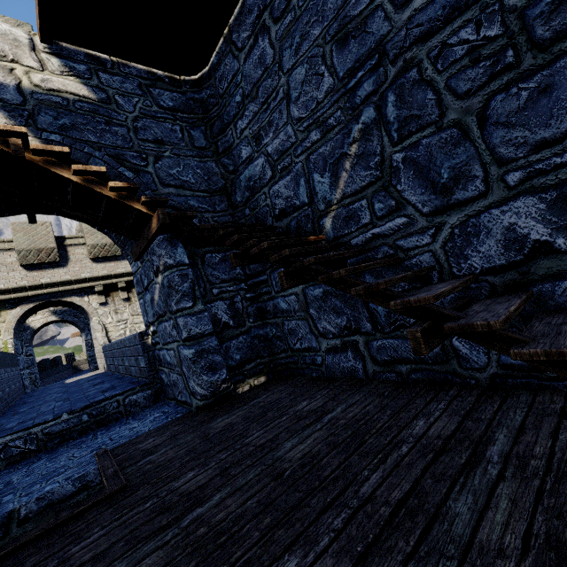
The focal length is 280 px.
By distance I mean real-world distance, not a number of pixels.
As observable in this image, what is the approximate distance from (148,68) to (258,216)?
330 cm

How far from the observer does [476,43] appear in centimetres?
235

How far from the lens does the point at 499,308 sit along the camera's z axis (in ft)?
6.58

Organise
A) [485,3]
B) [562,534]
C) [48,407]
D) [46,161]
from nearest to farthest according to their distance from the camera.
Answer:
[562,534] < [485,3] < [46,161] < [48,407]

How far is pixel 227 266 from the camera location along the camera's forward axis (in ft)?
17.0

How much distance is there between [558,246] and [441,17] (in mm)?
2211

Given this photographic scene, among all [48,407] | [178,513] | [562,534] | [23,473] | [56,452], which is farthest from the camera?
[48,407]

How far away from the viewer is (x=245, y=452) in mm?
2760

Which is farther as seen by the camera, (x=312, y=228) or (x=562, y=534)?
(x=312, y=228)

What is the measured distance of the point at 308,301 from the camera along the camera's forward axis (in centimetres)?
441

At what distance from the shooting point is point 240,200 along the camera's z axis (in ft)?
17.3

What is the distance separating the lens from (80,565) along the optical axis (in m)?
1.89

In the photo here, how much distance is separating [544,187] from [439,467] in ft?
7.27

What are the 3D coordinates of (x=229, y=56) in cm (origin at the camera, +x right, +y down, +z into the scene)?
(-93, -387, 483)

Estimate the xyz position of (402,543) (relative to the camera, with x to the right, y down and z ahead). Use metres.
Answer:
(0.60, 1.30, 1.42)

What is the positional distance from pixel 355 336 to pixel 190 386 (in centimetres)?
268

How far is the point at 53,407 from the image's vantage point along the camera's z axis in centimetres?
607

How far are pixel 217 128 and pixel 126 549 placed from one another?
5875 mm

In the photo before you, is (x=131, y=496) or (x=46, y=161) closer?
(x=131, y=496)

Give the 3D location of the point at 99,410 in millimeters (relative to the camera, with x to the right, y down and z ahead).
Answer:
(-3328, 2302, 5133)

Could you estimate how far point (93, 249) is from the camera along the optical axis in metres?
13.6

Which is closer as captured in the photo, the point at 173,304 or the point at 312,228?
the point at 312,228

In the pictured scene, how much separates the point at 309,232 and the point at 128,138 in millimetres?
3329
